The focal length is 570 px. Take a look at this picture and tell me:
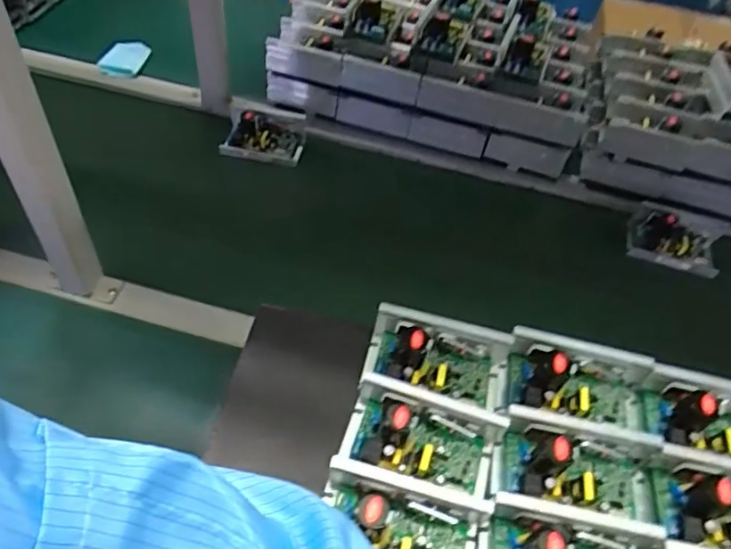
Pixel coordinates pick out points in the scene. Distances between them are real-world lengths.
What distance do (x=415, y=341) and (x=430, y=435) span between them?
0.084 m

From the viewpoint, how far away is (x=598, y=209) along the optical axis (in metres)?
0.952

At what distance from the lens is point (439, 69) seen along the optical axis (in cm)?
99.1

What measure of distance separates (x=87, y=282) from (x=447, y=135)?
0.607 meters

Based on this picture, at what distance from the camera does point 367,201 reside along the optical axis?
3.393 feet

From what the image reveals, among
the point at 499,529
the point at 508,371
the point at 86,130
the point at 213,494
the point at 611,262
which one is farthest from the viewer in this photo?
the point at 86,130

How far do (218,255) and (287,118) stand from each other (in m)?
0.304

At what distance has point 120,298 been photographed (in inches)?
29.13

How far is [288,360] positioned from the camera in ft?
1.862

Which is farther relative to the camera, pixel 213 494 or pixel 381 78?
pixel 381 78

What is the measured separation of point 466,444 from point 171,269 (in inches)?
32.00

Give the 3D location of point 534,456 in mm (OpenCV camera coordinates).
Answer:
(144, 157, 486)

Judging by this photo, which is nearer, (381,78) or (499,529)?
(499,529)

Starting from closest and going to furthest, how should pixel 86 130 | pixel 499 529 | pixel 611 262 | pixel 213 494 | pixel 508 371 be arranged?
pixel 213 494
pixel 499 529
pixel 508 371
pixel 611 262
pixel 86 130

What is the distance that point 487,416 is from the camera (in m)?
0.481

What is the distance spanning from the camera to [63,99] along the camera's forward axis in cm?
104.3

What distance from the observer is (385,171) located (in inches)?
39.65

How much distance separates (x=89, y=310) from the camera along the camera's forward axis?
0.735 m

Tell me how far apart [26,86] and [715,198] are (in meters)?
0.969

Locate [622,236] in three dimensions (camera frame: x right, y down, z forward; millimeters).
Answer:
(402, -58, 921)

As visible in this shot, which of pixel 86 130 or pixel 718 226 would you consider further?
pixel 86 130

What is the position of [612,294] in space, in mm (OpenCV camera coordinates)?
(402, 34, 948)

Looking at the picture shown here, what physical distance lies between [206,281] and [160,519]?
95.7cm
